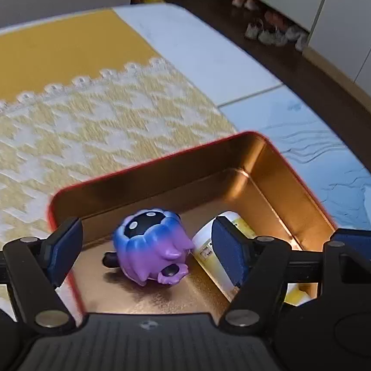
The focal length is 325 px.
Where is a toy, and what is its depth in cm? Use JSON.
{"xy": [149, 247], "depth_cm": 19.6}
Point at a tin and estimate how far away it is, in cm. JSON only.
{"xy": [186, 161], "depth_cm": 25.0}
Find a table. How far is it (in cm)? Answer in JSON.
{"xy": [207, 52], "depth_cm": 45.4}
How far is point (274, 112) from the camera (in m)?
0.38
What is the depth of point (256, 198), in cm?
28.4
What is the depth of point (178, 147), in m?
0.33
